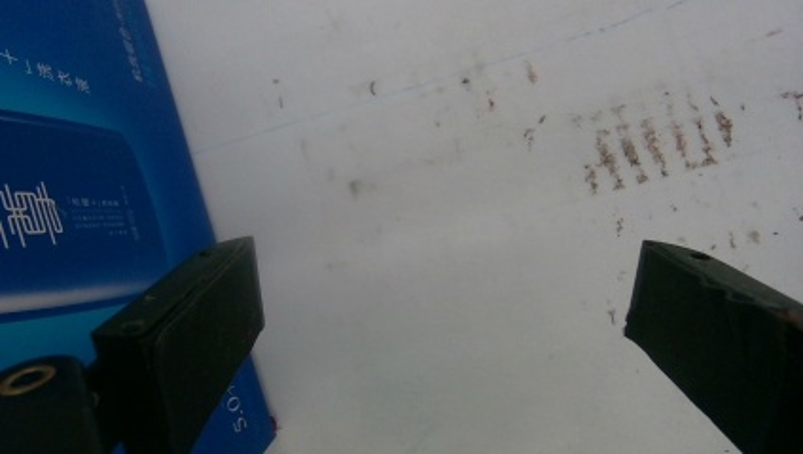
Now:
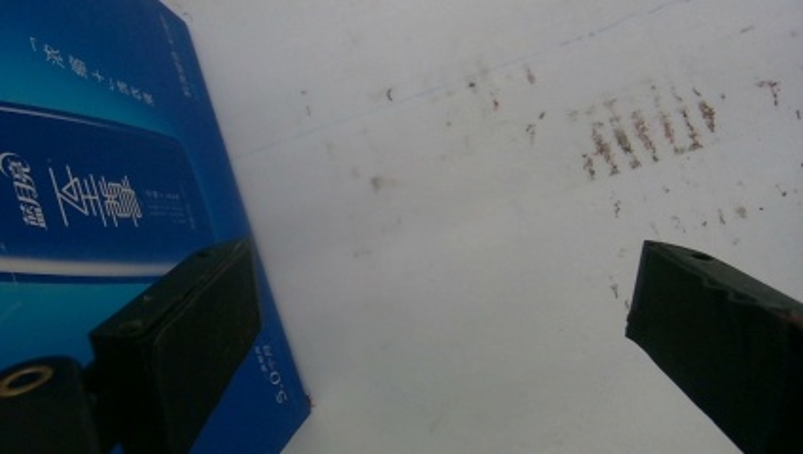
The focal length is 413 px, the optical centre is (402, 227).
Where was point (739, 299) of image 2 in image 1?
on the gripper
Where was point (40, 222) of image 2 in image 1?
out of view
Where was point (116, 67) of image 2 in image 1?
[36, 44]
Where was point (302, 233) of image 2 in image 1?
[270, 240]
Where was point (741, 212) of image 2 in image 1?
[754, 237]
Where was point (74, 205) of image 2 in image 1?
out of view
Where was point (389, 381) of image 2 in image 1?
[362, 405]
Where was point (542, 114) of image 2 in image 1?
[542, 118]
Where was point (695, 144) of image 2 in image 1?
[709, 159]
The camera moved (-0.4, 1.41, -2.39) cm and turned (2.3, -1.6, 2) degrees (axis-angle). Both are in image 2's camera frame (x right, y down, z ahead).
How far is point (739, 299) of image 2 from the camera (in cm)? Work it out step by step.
Same point in image 1: it moves with the camera, so can't triangulate
Depth by eye ≈ 6.7 cm
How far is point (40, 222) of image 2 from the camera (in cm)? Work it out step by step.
Same point in image 1: out of view, so can't triangulate
Depth by eye ≈ 11.6 cm
